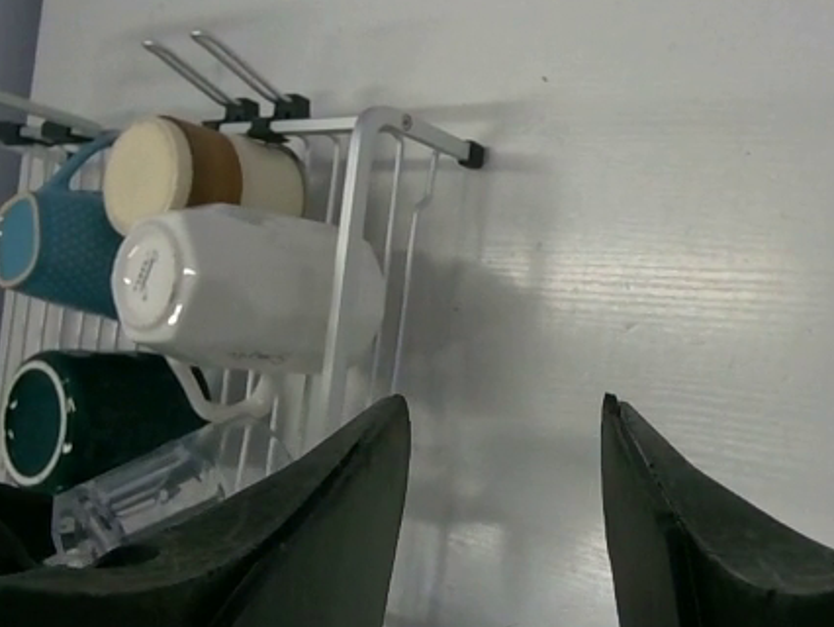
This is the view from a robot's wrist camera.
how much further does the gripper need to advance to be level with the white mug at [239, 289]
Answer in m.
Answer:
around 0.146m
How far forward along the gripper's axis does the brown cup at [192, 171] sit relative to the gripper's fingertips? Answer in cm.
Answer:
around 22.3cm
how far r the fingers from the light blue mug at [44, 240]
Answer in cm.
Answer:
around 36.0cm
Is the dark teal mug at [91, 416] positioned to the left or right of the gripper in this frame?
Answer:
left
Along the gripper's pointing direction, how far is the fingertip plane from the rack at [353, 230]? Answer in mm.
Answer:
around 187mm
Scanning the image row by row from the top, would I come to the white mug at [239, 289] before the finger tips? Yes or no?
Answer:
yes
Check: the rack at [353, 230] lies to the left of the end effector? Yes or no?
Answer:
yes
